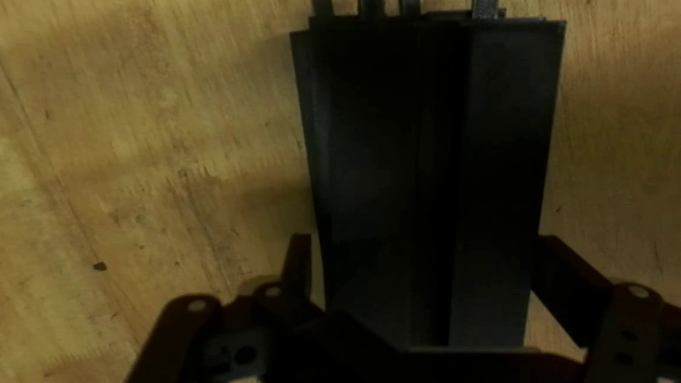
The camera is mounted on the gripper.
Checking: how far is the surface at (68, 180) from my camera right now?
Around 0.205 metres.
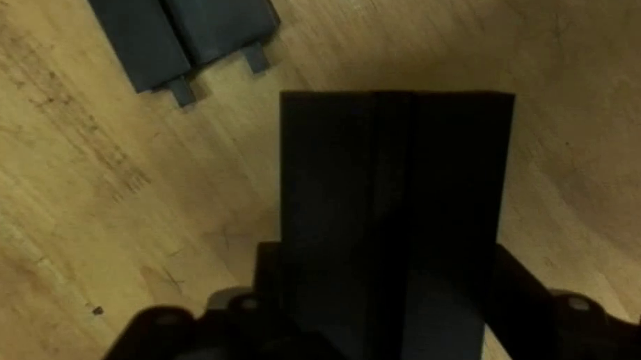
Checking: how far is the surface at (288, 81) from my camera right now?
Around 0.233 metres.
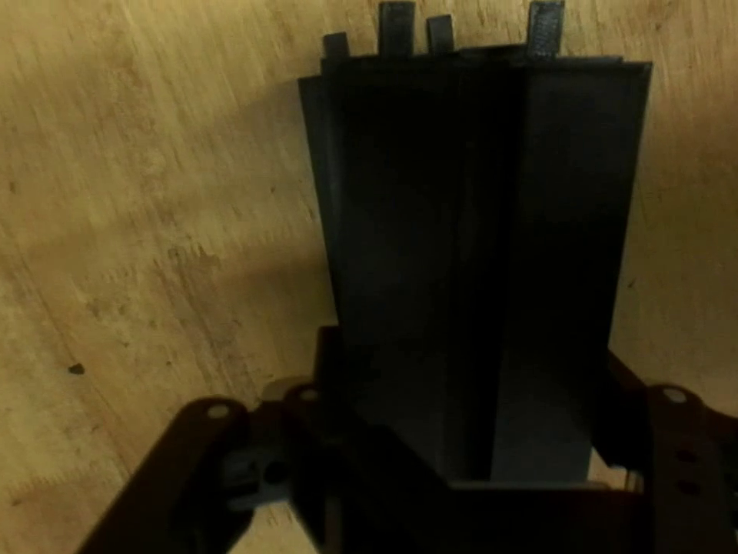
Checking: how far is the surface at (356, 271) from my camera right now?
Around 0.136 metres.
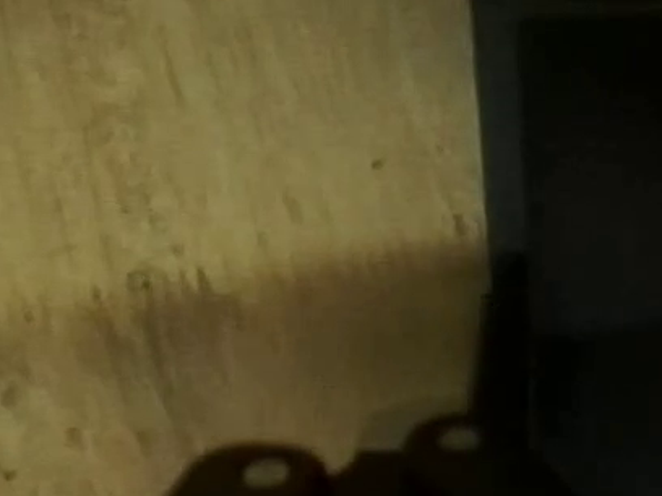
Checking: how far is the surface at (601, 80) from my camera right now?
Around 0.143 metres.
